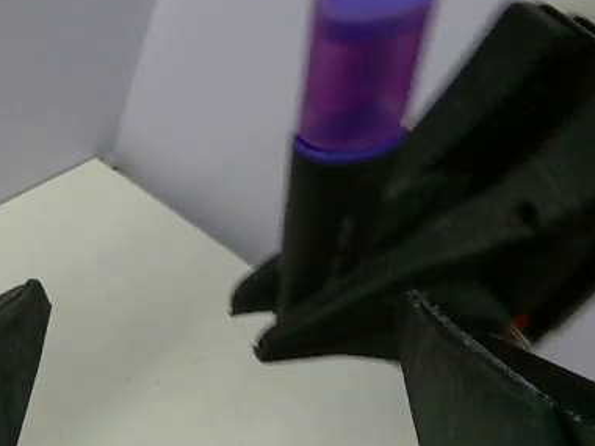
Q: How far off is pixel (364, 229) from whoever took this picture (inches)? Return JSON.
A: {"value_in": 6.1}
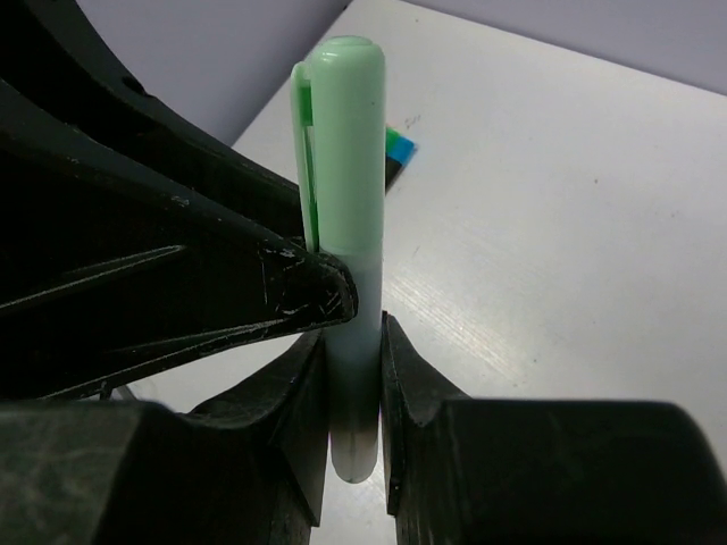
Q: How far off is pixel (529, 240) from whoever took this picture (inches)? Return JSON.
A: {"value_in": 19.2}
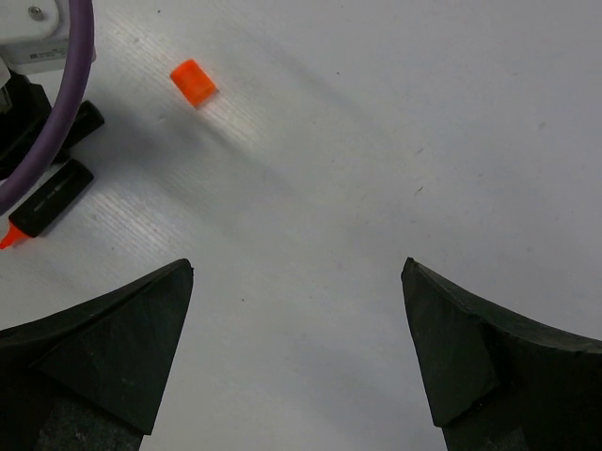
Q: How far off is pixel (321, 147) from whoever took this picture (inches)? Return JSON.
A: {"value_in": 13.2}
